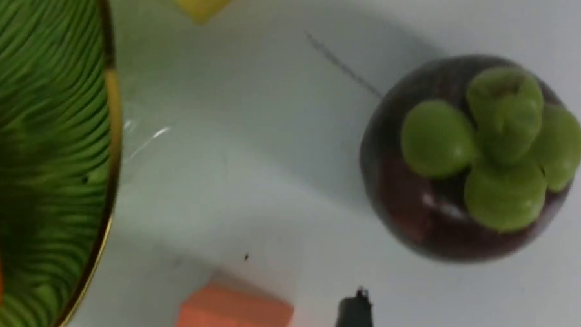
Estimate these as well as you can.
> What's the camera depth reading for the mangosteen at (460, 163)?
Roughly 6.2 in
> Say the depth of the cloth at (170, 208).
I don't see the cloth anywhere in the frame.
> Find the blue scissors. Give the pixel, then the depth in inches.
I'd need a view that shows the blue scissors, and this one doesn't.
